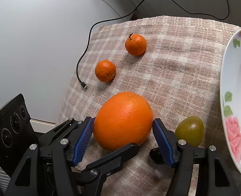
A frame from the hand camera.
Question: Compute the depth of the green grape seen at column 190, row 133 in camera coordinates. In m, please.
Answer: 0.088 metres

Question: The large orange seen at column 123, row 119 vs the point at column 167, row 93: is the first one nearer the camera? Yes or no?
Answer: Yes

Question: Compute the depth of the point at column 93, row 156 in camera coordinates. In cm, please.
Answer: 18.8 centimetres

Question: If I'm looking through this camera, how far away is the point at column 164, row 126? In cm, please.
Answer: 9.8 centimetres

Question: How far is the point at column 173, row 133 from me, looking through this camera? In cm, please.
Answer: 8.6 centimetres

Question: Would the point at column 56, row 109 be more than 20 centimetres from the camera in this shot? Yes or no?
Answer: Yes

